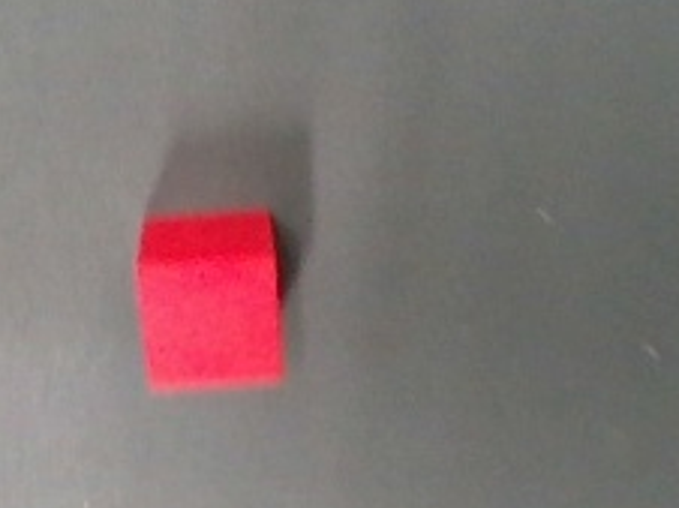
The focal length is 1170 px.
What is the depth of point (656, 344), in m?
0.342
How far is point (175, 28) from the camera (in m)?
0.305
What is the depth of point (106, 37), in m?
0.307
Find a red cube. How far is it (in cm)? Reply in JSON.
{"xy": [211, 266], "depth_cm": 29.7}
